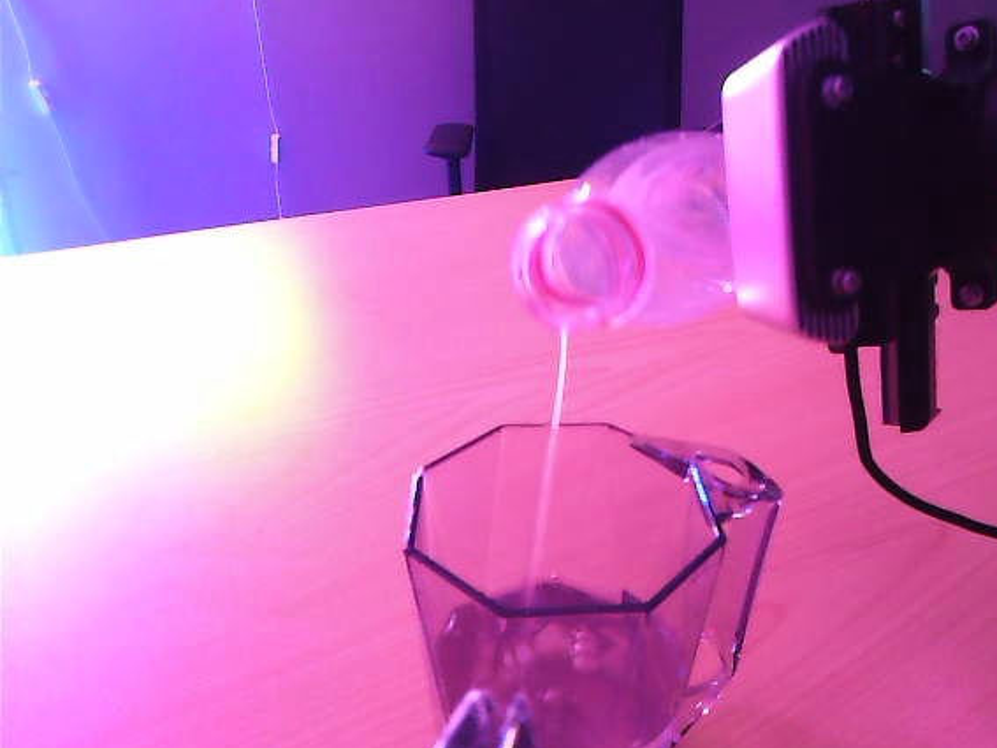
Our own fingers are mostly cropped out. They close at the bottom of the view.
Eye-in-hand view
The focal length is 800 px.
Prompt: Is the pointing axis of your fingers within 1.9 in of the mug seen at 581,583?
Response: nope

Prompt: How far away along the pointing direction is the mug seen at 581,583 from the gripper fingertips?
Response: about 13.2 cm

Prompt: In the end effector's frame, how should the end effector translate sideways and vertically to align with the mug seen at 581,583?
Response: right by 0.9 cm, down by 9.4 cm

